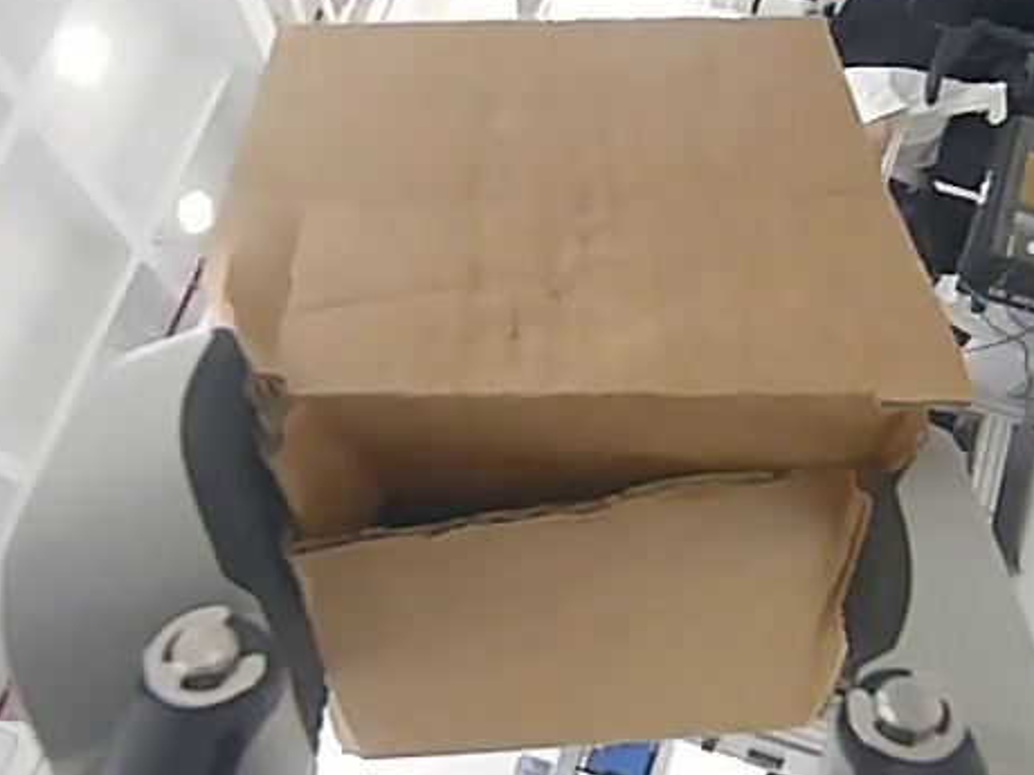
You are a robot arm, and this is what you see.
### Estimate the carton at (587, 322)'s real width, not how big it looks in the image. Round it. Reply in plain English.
Maybe 3 inches.

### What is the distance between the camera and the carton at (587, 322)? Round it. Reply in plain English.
The camera is 4 inches from the carton at (587, 322).

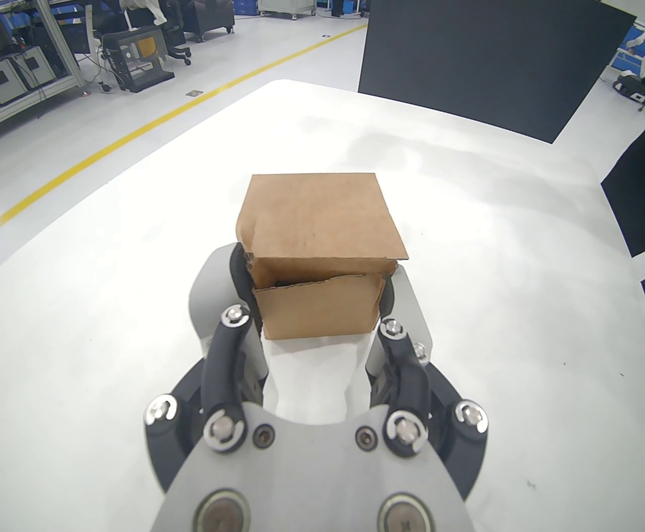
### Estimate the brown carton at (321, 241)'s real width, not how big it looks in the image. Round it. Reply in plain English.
Maybe 3 inches.

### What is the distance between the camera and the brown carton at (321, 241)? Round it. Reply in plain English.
The camera is 4 inches from the brown carton at (321, 241).

